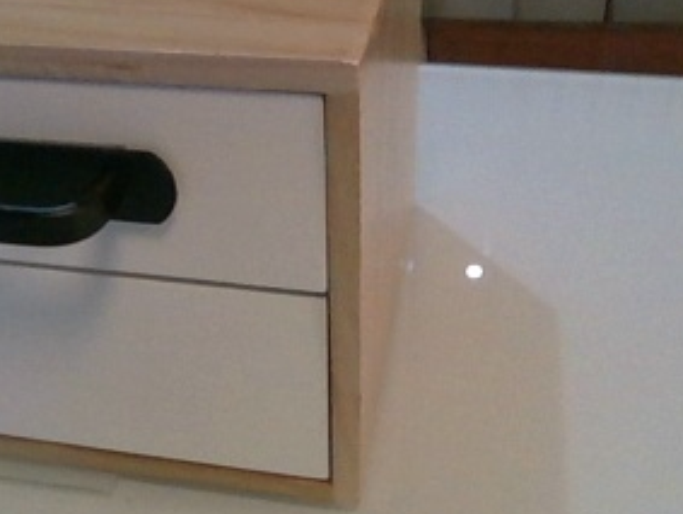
viewer distance to the spot at [295, 155]:
319 millimeters.
drawer pixel:
[244, 155]
the spot at [220, 331] camera range:
371 millimeters.
